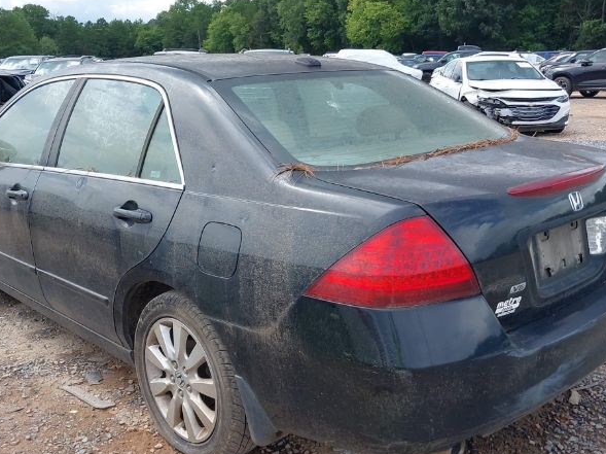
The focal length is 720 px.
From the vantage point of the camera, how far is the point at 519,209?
2.47 meters

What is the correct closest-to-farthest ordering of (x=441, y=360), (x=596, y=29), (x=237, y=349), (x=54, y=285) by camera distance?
(x=441, y=360)
(x=237, y=349)
(x=54, y=285)
(x=596, y=29)

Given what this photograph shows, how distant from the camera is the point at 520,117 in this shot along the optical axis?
46.4 ft

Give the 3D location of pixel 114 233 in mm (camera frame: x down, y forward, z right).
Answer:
(28, 3164, -830)

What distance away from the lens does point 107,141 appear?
11.3 feet

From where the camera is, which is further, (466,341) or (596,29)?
(596,29)

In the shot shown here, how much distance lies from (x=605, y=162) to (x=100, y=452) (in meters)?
2.52

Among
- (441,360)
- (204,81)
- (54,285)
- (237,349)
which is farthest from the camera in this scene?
(54,285)

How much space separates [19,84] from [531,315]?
25.6 ft

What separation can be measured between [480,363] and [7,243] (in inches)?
116

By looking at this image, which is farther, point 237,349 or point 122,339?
point 122,339

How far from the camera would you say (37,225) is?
12.3 ft

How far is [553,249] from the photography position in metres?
2.62

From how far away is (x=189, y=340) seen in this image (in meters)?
2.95

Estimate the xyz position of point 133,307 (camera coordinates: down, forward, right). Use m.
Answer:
(0.36, 3.25, -0.77)

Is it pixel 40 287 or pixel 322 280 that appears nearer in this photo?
pixel 322 280

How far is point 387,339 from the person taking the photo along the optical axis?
2212 millimetres

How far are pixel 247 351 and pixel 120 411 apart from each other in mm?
1293

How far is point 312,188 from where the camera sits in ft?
8.28

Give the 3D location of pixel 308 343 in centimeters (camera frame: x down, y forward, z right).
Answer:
(38, 235, 2)

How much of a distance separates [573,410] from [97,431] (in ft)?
7.33

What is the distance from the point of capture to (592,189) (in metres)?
2.80

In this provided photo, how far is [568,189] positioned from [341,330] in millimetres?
1049
